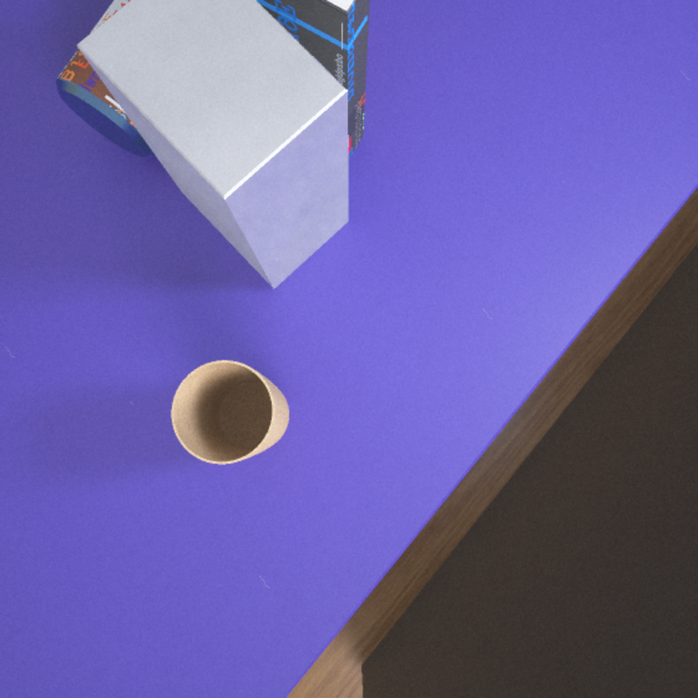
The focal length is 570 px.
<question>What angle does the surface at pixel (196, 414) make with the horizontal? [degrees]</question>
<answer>Approximately 89 degrees</answer>
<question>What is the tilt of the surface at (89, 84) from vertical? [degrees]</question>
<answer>Approximately 88 degrees</answer>
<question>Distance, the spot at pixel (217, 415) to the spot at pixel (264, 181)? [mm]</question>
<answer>Approximately 170 millimeters</answer>
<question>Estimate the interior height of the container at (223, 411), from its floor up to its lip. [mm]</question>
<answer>Approximately 87 millimeters</answer>
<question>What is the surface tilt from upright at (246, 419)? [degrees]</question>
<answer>Approximately 90 degrees</answer>
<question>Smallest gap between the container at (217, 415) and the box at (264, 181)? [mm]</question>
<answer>Approximately 58 millimeters</answer>
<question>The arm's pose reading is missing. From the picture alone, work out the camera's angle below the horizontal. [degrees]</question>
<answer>Approximately 82 degrees</answer>
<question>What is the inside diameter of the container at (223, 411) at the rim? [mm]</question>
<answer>Approximately 48 millimeters</answer>
